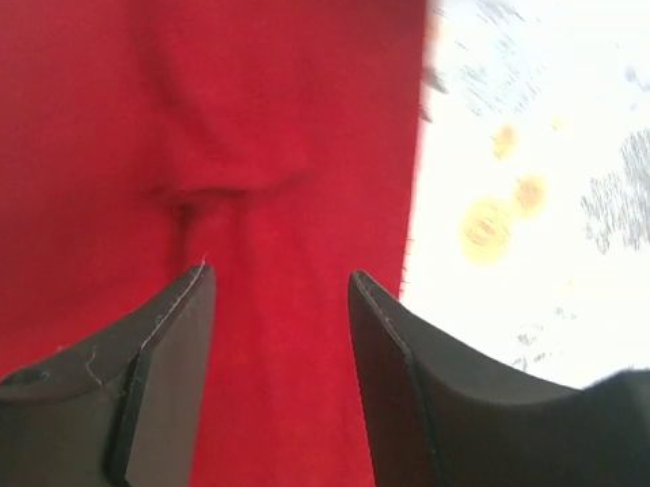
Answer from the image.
Q: Checking: how far is the spot at (x=581, y=341) from my camera right now?
A: About 37.5 centimeters from the camera.
Q: Is the spot at (x=476, y=360) located more distant from the camera compared to the spot at (x=615, y=284)? Write 1 for yes and 0 for no.
A: 0
Q: How distant is the spot at (x=559, y=244) from the spot at (x=430, y=398)?
A: It comes to 31.9 centimeters.
Q: How far away from the viewer does the spot at (x=430, y=398) sit?
A: The camera is 7.0 centimeters from the spot at (x=430, y=398).
Q: Need depth of the spot at (x=641, y=266) from the camera.
A: 39.3 centimeters, roughly.
